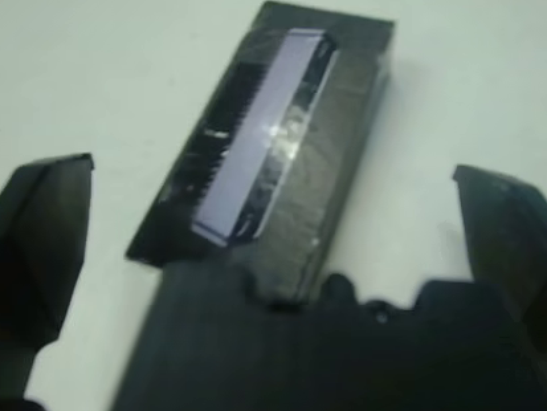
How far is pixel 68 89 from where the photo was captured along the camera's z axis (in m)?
0.190

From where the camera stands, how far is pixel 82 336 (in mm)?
142

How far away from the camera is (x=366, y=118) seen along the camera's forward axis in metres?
0.131

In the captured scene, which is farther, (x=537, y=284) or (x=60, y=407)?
(x=60, y=407)

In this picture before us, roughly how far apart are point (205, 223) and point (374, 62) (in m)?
0.081

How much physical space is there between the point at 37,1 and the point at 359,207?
210 millimetres

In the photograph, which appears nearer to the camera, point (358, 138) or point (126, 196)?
point (358, 138)

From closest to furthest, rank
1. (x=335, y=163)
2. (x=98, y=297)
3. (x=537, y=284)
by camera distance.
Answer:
1. (x=537, y=284)
2. (x=335, y=163)
3. (x=98, y=297)

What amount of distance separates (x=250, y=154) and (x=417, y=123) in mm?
70

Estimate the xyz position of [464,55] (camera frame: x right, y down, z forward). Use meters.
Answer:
(0.081, -0.064, 0.159)

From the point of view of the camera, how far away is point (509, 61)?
0.154 meters

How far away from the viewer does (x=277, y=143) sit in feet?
0.420

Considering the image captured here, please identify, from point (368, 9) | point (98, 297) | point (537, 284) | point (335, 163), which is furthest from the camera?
point (368, 9)

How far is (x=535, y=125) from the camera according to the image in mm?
141

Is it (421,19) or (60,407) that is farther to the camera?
(421,19)

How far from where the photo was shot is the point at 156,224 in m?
0.125

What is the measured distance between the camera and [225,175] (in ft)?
0.416

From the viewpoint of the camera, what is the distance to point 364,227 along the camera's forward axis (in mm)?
137

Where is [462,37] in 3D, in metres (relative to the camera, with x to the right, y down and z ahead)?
(0.083, -0.073, 0.163)

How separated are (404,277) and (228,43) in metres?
0.133

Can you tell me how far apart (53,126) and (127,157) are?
1.67 inches

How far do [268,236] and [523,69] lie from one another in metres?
0.128

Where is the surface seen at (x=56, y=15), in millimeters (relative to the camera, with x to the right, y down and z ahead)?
(-113, -100, 214)
